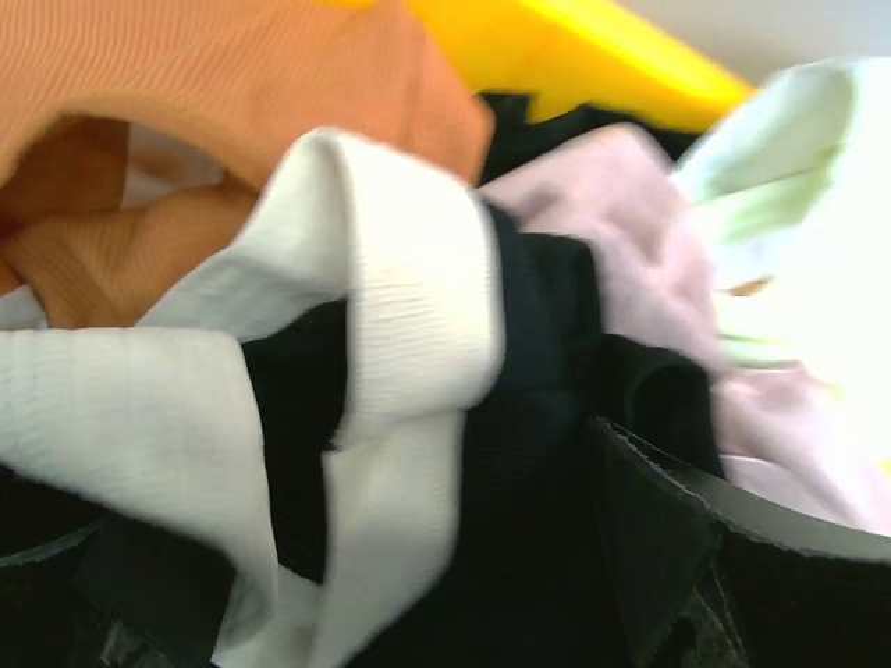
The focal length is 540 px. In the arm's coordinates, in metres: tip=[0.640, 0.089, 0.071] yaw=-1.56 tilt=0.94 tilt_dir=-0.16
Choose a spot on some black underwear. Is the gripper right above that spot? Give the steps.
Black underwear: at (556, 361)
Spot straight below the gripper: (424, 428)
Error right in the image ≈ 0.016 m
Error up in the image ≈ 0.017 m
Image right, in the arm's axes = (cos(yaw), sin(yaw)) = (cos(-1.56), sin(-1.56)) = (0.011, -1.000)
Image up, in the arm's axes = (-sin(yaw), cos(yaw)) = (1.000, 0.011)
Move = error right × image right + error up × image up = 0.016 × (0.011, -1.000) + 0.017 × (1.000, 0.011) = (0.017, -0.016) m
Goal = tip + move = (0.640, 0.089) + (0.017, -0.016) = (0.657, 0.073) m
Distance to move = √(0.017² + (-0.016)²) = 0.023 m
Lined up (within 0.02 m)? 0.023 ≥ 0.02, so no
